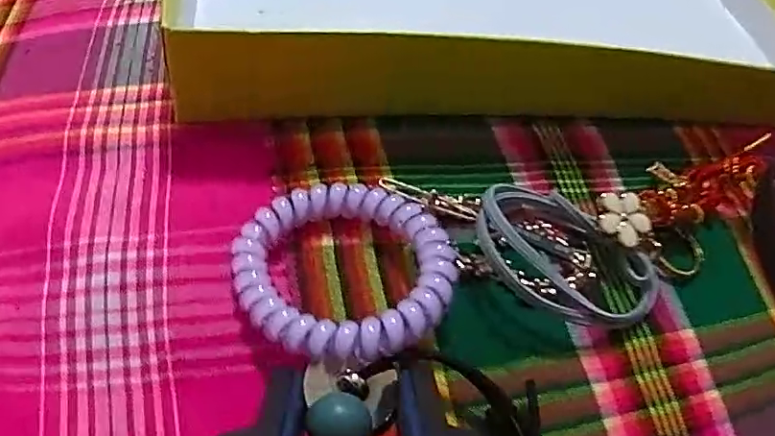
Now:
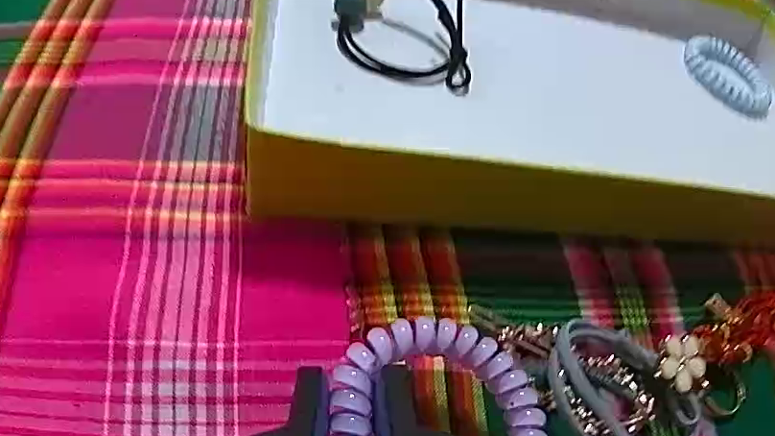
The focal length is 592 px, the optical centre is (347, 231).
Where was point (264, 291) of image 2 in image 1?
[192, 186]
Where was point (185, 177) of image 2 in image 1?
[118, 99]
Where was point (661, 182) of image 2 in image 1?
[577, 47]
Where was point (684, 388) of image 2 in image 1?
[630, 243]
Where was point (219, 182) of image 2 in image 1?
[149, 100]
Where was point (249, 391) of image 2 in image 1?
[178, 274]
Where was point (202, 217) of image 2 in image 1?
[134, 129]
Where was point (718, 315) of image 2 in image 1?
[663, 180]
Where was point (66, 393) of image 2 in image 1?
[8, 298]
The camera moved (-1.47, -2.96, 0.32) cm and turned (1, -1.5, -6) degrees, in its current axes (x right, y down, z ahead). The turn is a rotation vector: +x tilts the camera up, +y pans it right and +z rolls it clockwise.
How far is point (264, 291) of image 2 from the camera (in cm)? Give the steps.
In image 1: (192, 186)
Lens distortion: small
Corrected for the turn = (192, 186) rotated by (-1, 1.5, 6) degrees = (214, 182)
Shift in y = 182 - 291 = -109 px
Pixels from centre = 182 - 231 = -49 px
Depth = (focal length * move down - pixels from centre * move ahead) / shift = (592 * (-2.96) - (-49) * 0.32) / (-109) = (-1752.32 - (-15.68)) / (-109) = -1736.64 / (-109) = 15.9 cm
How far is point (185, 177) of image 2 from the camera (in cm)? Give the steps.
In image 1: (118, 99)
Lens distortion: too large to triangulate
Depth ≈ 17.5 cm
